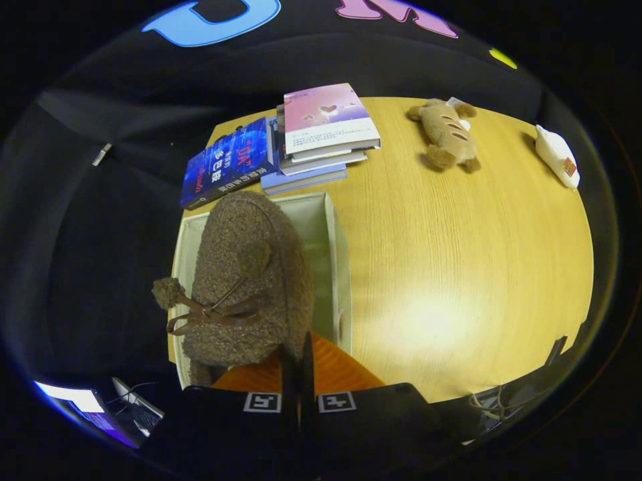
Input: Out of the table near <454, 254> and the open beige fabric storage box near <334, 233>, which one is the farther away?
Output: table
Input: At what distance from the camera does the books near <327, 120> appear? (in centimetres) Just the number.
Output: 34.4
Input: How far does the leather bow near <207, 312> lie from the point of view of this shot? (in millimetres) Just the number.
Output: 112
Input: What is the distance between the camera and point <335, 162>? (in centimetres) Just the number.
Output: 37.0
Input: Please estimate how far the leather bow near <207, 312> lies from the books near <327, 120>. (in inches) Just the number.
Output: 15.3
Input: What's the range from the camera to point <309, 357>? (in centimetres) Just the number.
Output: 10.3
